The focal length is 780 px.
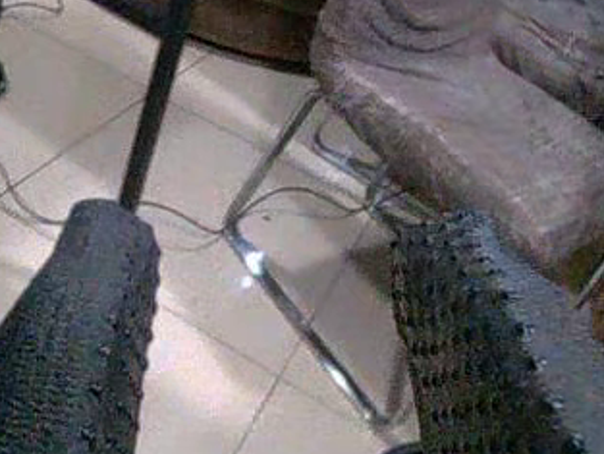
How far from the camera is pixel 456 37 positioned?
124.4 cm

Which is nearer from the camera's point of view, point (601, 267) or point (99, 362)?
point (99, 362)

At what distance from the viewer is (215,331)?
3.952ft

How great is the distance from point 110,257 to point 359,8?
106.1 cm

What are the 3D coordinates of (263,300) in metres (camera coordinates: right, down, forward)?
(-0.065, 0.118, 1.295)

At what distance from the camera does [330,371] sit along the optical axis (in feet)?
4.009

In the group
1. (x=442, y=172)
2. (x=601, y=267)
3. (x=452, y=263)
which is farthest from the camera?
(x=601, y=267)

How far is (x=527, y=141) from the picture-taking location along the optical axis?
110.1cm

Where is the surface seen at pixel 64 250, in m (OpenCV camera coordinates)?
(-0.026, 0.003, 0.085)

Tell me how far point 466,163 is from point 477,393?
94.2 cm

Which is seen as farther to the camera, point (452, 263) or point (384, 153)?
point (384, 153)

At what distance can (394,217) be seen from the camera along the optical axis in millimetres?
1575

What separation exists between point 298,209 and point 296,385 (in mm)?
423

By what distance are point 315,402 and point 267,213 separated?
0.418 metres

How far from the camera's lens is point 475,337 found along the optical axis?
0.081 meters

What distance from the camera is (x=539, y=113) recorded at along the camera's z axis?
1196 millimetres

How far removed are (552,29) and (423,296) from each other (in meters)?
1.532

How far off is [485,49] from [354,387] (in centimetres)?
58.1

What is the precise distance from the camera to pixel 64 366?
67mm

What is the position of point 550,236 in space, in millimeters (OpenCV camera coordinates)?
(290, 9, 960)

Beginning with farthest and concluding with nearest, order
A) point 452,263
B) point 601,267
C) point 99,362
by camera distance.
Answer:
1. point 601,267
2. point 452,263
3. point 99,362

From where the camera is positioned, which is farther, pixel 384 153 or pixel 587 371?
pixel 384 153

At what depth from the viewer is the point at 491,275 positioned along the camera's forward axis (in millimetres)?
85
